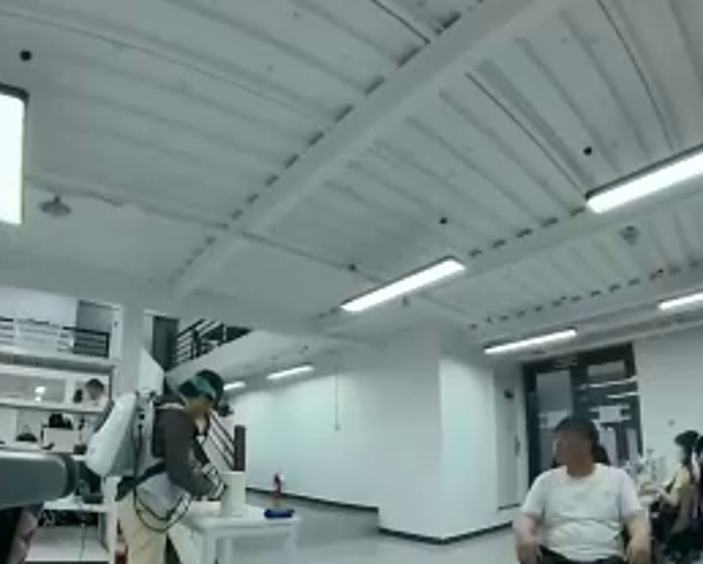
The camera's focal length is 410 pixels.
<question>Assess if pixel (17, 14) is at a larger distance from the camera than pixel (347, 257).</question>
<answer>nope</answer>
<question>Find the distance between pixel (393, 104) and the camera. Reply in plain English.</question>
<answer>Maybe 7 ft.</answer>
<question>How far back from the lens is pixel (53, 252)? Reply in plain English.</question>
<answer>Depth: 10 ft.</answer>
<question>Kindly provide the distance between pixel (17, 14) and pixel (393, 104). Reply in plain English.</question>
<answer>6 ft</answer>
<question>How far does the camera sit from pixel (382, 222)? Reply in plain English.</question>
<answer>Depth: 11 ft.</answer>
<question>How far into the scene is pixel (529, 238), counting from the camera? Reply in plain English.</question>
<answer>Roughly 12 ft from the viewpoint.</answer>
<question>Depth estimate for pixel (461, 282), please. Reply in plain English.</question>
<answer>Looks like 13 ft.</answer>
